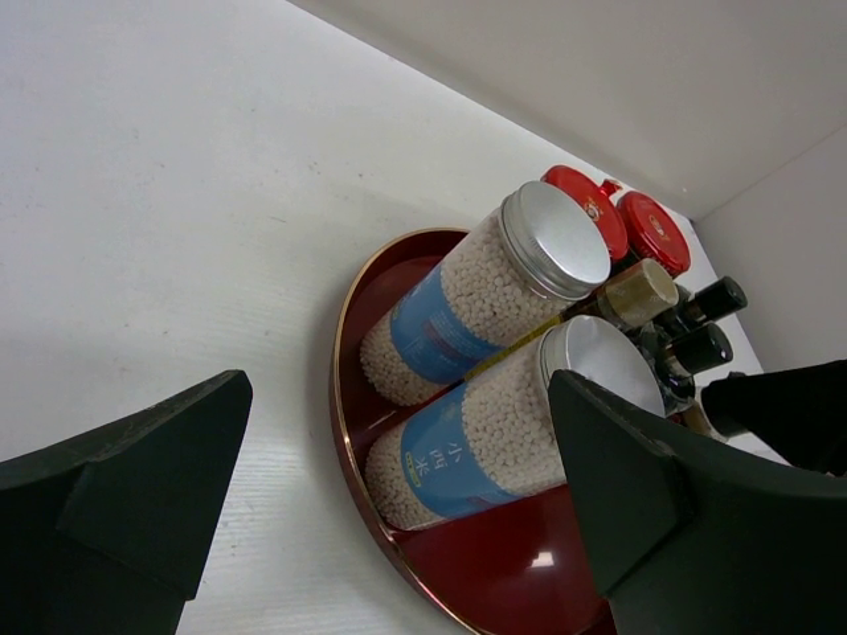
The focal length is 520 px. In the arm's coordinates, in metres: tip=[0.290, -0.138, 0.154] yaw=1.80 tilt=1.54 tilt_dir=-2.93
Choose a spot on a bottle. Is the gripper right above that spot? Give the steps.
Bottle: pixel (721, 298)
Going straight down, the gripper lands at: (237, 510)
Gap right in the image ≈ 0.249 m
Gap up in the image ≈ 0.145 m
Image right, in the arm's axes = (cos(yaw), sin(yaw)) = (cos(1.80), sin(1.80)) = (-0.227, 0.974)
Image up, in the arm's axes = (-sin(yaw), cos(yaw)) = (-0.974, -0.227)
Move = gap right × image right + gap up × image up = 0.249 × (-0.227, 0.974) + 0.145 × (-0.974, -0.227) = (-0.198, 0.210) m
Target = tip + move = (0.290, -0.138) + (-0.198, 0.210) = (0.092, 0.072) m
Distance to move = √((-0.198)² + 0.210²) = 0.289 m
Lined up (within 0.02 m)? 0.289 ≥ 0.02, so no
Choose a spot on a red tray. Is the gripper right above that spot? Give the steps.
Red tray: pixel (504, 569)
Going straight down, the gripper lands at: (237, 510)
Gap right in the image ≈ 0.164 m
Gap up in the image ≈ -0.007 m
Image right, in the arm's axes = (cos(yaw), sin(yaw)) = (cos(1.80), sin(1.80)) = (-0.227, 0.974)
Image up, in the arm's axes = (-sin(yaw), cos(yaw)) = (-0.974, -0.227)
Move = gap right × image right + gap up × image up = 0.164 × (-0.227, 0.974) + (-0.007) × (-0.974, -0.227) = (-0.030, 0.161) m
Target = tip + move = (0.290, -0.138) + (-0.030, 0.161) = (0.260, 0.023) m
Distance to move = √((-0.030)² + 0.161²) = 0.164 m
Lined up (within 0.02 m)? 0.164 ≥ 0.02, so no
